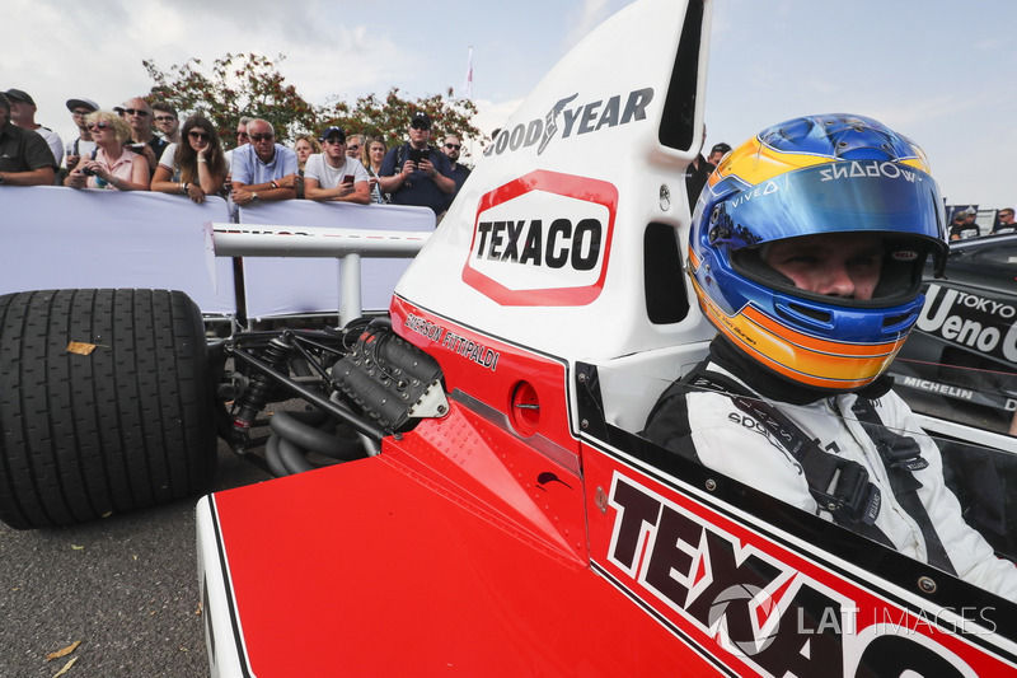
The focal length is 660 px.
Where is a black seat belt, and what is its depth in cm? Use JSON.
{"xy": [814, 461], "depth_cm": 69.3}
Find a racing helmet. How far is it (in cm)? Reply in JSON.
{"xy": [810, 205], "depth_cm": 74.2}
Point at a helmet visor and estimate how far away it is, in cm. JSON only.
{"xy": [838, 204], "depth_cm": 73.3}
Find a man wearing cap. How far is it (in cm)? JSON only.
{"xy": [417, 169], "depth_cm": 344.9}
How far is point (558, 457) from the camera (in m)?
0.895
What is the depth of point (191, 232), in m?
3.101
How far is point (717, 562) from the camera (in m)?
0.666
